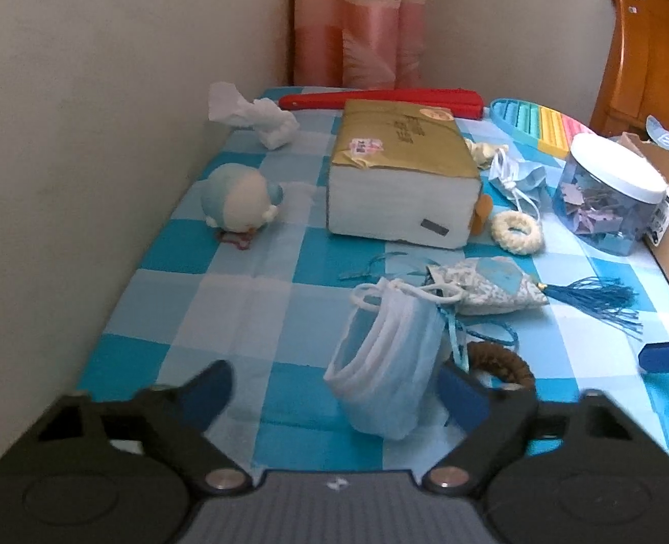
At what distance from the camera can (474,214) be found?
10.37 inches

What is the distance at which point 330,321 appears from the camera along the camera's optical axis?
0.695ft

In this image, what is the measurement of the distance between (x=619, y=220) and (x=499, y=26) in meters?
1.05

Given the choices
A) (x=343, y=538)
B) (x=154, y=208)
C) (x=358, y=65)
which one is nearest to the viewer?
(x=343, y=538)

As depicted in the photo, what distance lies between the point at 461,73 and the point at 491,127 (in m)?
0.79

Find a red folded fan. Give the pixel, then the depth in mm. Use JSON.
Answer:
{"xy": [437, 99], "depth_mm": 473}

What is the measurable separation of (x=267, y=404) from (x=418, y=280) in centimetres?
12.1

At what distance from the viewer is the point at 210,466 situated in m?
0.06

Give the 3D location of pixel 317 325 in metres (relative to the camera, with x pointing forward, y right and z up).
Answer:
(0.209, -0.009, -0.029)

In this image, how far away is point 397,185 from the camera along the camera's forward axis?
23.1 centimetres

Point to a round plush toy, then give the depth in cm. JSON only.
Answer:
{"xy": [240, 199], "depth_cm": 24.0}

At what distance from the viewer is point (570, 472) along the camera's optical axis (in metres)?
0.05

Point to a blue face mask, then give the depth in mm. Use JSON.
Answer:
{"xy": [388, 357], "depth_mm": 144}

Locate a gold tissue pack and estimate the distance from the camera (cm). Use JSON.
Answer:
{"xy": [403, 174], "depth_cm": 22.5}

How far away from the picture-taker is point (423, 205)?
9.37 inches

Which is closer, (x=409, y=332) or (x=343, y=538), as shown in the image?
(x=343, y=538)

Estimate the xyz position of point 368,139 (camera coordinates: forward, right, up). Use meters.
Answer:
(0.244, 0.023, 0.088)

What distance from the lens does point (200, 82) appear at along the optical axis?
30.1 centimetres

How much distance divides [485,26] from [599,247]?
105.0cm

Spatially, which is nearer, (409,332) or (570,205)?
(409,332)

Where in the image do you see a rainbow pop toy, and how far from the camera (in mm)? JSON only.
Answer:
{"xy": [541, 123], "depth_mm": 474}

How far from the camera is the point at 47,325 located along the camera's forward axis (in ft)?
0.50
